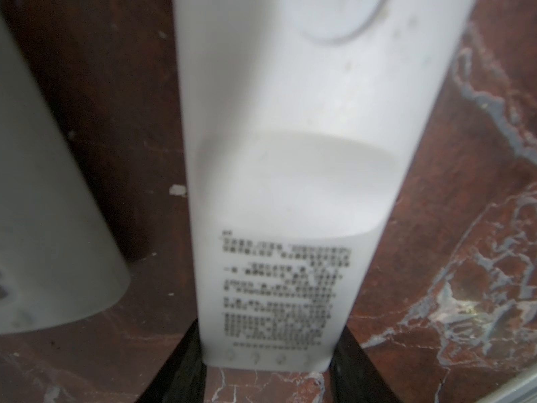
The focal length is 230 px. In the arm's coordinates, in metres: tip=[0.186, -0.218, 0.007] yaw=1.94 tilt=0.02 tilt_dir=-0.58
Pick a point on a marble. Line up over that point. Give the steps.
Marble: at (475, 296)
Spot straight below the gripper: (267, 331)
Gap right in the picture ≈ 0.082 m
Gap up in the picture ≈ 0.017 m
Picture right, in the arm's axes = (cos(yaw), sin(yaw)) = (cos(1.94), sin(1.94)) = (-0.361, 0.933)
Picture up, in the arm's axes = (-sin(yaw), cos(yaw)) = (-0.933, -0.361)
Move = gap right * picture right + gap up * picture up = 0.082 * (-0.361, 0.933) + 0.017 * (-0.933, -0.361) = (-0.045, 0.070) m
Target = tip + move = (0.186, -0.218) + (-0.045, 0.070) = (0.141, -0.148) m
Length of the move = sqrt((-0.045)^2 + 0.070^2) = 0.083 m
Lined up before the move (within 0.02 m)? 0.083 >= 0.02, so no
